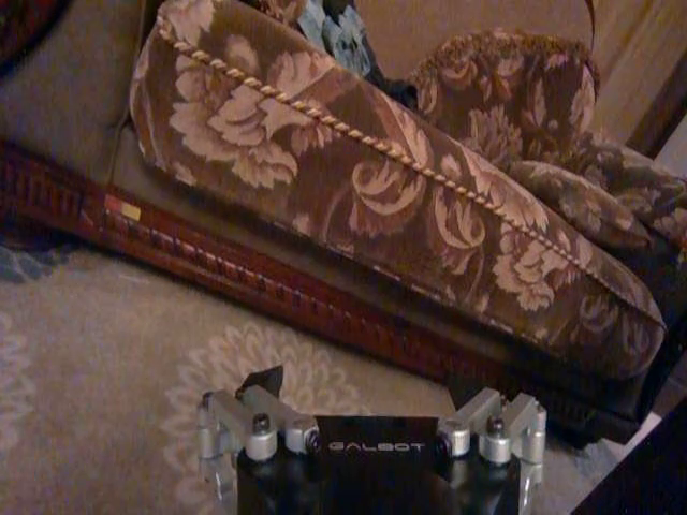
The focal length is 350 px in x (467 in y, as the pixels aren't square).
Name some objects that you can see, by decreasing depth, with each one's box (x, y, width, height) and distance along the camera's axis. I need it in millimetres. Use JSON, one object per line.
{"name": "floral throw pillow", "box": [409, 31, 189, 136], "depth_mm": 1250}
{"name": "blue cloth", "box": [298, 0, 74, 77], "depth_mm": 1016}
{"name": "floral throw pillow", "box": [508, 161, 143, 88], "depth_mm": 968}
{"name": "brown floral sofa", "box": [0, 0, 687, 440], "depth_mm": 668}
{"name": "beige floral carpet", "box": [0, 246, 624, 268], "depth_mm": 578}

